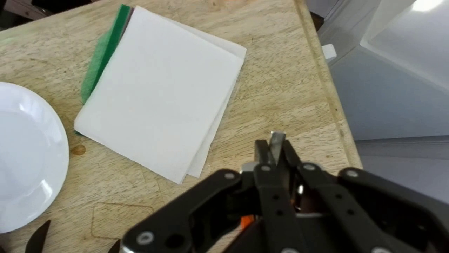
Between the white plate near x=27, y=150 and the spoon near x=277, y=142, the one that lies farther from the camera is the white plate.
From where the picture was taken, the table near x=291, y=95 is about twelve inches away.
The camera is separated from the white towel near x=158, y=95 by twelve inches.
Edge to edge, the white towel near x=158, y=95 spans six inches.
